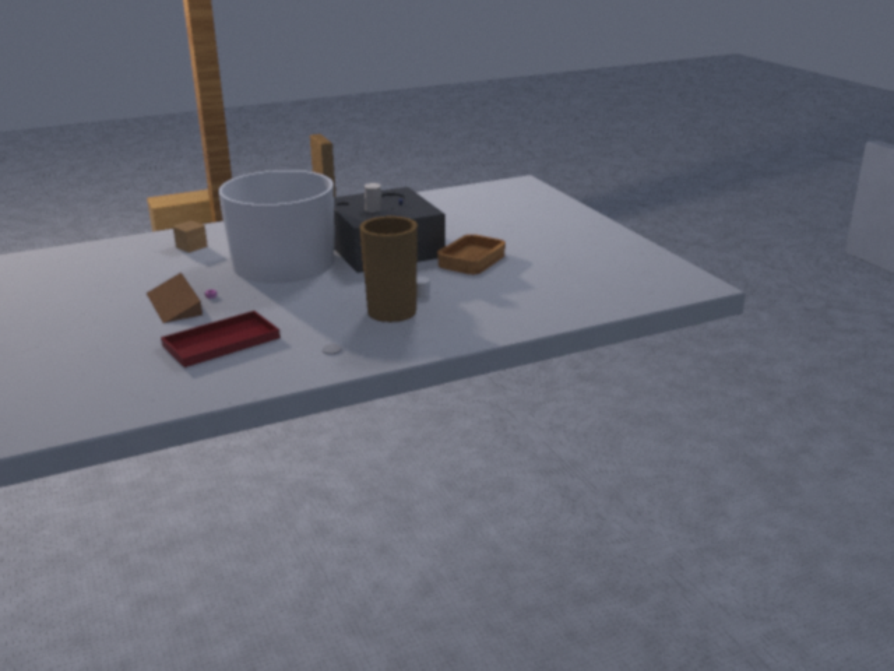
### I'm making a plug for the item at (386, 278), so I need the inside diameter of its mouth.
55 mm

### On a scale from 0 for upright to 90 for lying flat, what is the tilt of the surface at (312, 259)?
4°

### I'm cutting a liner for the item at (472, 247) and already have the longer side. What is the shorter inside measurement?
53 mm

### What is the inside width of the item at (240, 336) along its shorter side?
58 mm

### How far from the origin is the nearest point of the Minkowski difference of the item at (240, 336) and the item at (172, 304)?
47 mm

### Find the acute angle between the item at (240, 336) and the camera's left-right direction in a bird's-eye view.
36°

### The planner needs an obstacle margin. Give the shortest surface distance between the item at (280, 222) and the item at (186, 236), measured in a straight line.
62 mm

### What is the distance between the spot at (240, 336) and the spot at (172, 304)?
122 mm

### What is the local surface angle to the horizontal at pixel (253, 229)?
88°

